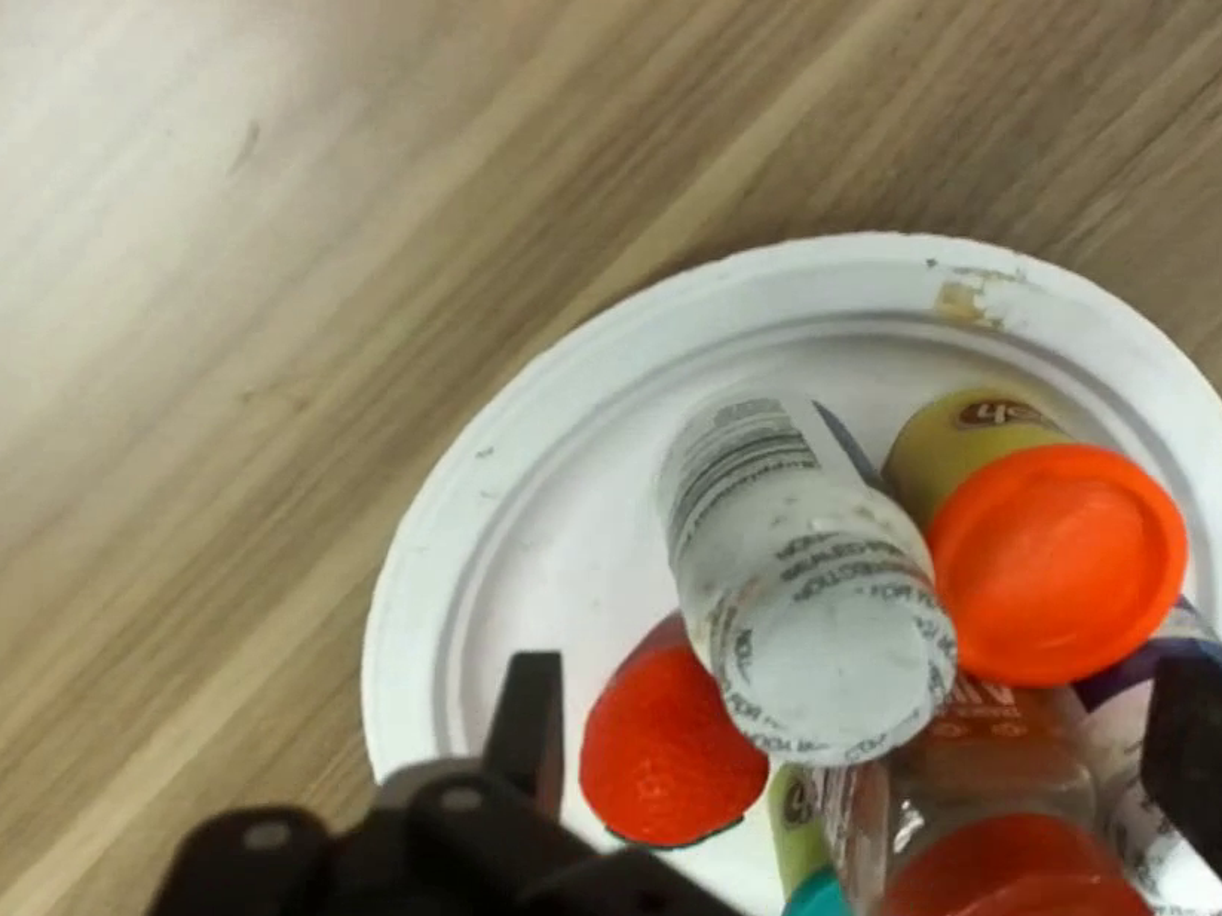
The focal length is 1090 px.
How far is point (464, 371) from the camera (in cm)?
23.6
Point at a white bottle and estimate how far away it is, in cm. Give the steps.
Position in the image: (823, 643)
Edge pixels: (683, 615), (920, 536)
Apparent span = sqrt((920 - 683)^2 + (615 - 536)^2) = 250 px
Physical span ≈ 4.3 cm
Depth = focal length * physical span / apparent span = 1090 * 4.3 / 250 = 18.7 cm
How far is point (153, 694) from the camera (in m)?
0.26
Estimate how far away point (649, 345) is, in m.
0.21
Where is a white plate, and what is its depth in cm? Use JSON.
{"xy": [876, 316], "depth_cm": 21.9}
